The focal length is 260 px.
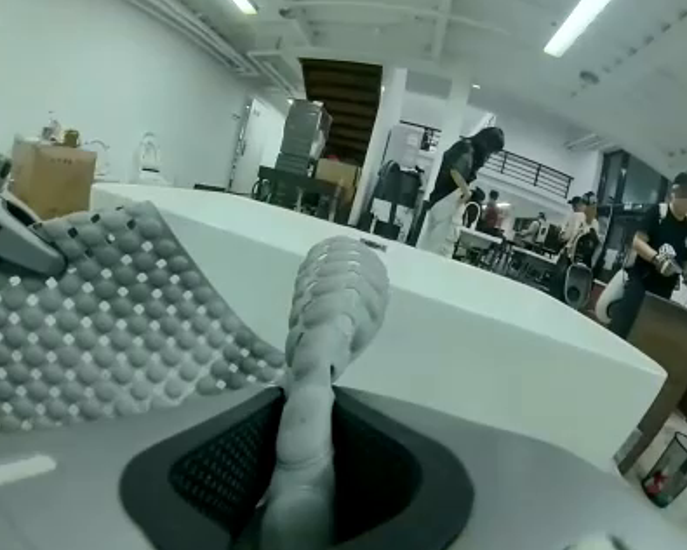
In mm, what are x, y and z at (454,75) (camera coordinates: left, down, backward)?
(-1536, -2552, -2848)

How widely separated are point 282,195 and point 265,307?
3178 millimetres

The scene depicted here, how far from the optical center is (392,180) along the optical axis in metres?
3.533

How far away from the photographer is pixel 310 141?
3488mm

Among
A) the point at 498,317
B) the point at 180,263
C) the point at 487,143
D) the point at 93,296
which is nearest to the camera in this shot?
the point at 93,296

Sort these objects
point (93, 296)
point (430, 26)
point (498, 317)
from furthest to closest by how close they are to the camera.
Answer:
point (430, 26) > point (498, 317) > point (93, 296)

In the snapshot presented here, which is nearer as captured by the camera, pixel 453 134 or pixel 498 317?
pixel 498 317

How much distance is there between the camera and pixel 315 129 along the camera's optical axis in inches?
135.67

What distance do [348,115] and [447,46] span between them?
1.937 m

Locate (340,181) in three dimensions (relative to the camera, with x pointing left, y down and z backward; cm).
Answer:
(3.0, -126.6, -346.5)

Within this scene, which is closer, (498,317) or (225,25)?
(498,317)

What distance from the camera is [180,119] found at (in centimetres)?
304.2

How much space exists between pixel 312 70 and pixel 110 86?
9.855ft

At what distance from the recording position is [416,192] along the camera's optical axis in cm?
352.2

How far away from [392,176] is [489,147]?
5.865 ft

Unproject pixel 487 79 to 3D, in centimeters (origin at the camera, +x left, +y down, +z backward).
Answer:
(-200.8, -253.8, -282.8)

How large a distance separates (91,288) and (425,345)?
465 millimetres

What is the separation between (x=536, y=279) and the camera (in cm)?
321.2

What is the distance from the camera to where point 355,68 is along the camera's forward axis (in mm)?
3409

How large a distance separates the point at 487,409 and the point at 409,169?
3682 mm

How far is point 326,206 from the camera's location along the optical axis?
3277 millimetres

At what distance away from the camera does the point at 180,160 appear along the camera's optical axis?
132.53 inches

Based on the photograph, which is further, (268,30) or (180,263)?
(268,30)
